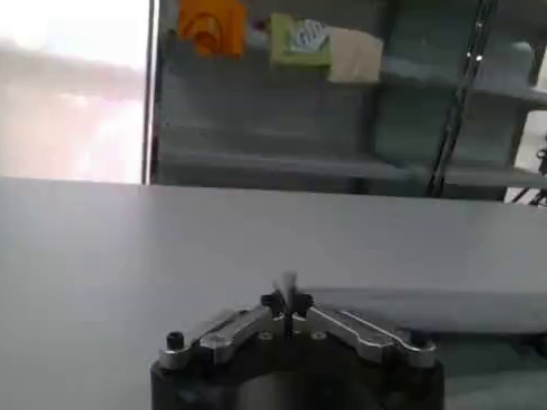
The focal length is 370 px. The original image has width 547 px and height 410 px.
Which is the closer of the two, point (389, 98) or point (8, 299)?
point (8, 299)

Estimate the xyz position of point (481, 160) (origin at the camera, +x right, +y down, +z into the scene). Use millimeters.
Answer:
(1101, -232, 1966)

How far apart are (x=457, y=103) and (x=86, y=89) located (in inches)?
53.75

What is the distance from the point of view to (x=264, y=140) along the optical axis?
141.8 cm

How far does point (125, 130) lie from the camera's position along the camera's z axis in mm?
1517

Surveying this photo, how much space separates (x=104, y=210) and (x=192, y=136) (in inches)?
35.10

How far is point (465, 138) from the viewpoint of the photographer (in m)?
1.90

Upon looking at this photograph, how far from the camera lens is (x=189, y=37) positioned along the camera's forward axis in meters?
0.97

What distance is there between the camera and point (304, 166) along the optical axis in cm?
121.4

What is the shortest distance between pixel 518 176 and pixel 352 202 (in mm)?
1465

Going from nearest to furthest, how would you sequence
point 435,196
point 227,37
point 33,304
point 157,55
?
point 33,304
point 157,55
point 227,37
point 435,196

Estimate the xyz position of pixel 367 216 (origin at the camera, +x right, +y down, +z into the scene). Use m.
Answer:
(0.147, 0.019, 0.581)

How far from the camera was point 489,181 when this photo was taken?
1.56 metres

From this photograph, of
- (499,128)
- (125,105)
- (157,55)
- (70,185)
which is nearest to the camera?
(70,185)

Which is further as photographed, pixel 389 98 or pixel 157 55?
pixel 389 98

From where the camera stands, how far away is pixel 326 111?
62.54 inches

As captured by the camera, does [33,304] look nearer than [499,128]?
Yes

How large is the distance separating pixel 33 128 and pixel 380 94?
1.42 meters

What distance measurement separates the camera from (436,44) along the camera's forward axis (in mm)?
1291

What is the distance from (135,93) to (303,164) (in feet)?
2.56

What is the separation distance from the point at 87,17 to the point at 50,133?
18.49 inches

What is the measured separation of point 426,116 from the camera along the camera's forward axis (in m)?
1.33

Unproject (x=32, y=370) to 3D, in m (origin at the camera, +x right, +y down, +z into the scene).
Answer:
(-0.139, 0.096, 0.205)
